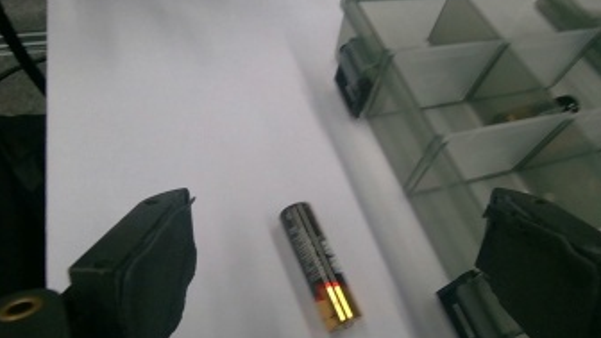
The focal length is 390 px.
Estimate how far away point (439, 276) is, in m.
0.162
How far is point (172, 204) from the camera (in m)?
0.084
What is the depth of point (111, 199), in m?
0.160
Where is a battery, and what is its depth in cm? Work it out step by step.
Pixel: (319, 267)
Edge pixels: (291, 205), (344, 324)
Size in pixels = √((344 − 291)² + (324 − 205)²) = 130 px
True size ≈ 4.9 cm
Distance from the camera = focal length × true size / size in pixels = 390 × 4.9 / 130 = 14.7 cm
